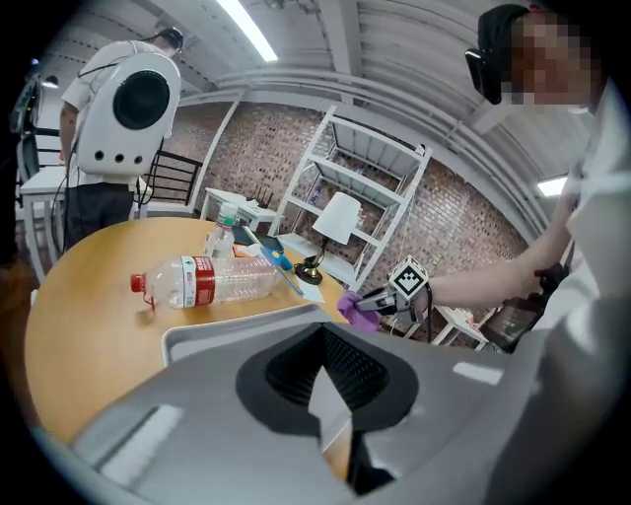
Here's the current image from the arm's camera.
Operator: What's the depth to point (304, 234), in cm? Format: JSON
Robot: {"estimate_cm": 196.7}
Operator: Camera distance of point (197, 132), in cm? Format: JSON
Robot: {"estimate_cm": 218.3}
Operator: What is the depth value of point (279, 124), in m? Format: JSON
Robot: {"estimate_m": 1.835}
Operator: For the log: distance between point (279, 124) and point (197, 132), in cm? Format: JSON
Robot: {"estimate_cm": 214.8}
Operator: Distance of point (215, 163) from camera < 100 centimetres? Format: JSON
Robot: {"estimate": false}
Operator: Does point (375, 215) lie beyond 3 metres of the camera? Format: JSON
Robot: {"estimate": false}
